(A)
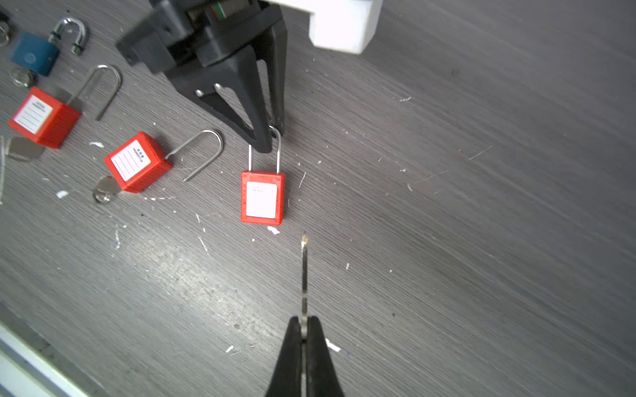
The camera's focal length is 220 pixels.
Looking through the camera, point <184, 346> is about 8.6 inches away.
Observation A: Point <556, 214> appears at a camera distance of 8.8 inches.
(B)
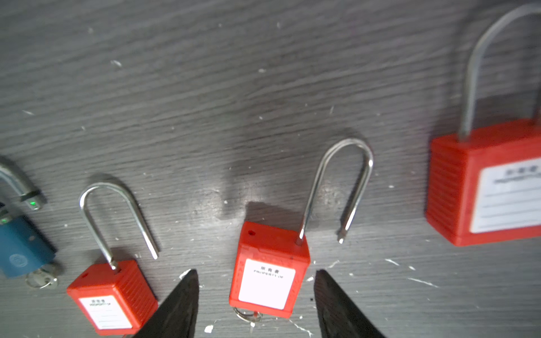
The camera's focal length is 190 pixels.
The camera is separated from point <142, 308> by 5.3 inches.
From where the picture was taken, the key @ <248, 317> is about 5.9 inches away.
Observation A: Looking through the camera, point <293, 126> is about 9.4 inches away.
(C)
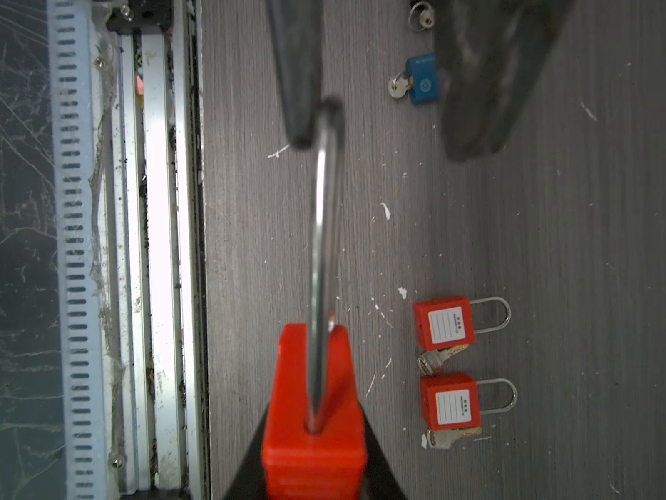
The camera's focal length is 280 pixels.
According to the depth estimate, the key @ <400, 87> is 10.6 inches from the camera.
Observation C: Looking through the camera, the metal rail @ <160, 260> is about 10.2 inches away.
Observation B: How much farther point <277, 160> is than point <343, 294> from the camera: 0.9 inches.
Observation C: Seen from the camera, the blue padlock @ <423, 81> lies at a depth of 10.4 inches.
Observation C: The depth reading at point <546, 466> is 11.3 inches.
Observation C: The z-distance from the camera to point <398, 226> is 10.9 inches.
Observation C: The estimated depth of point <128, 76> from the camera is 10.1 inches.
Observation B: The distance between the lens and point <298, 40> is 3.2 inches.
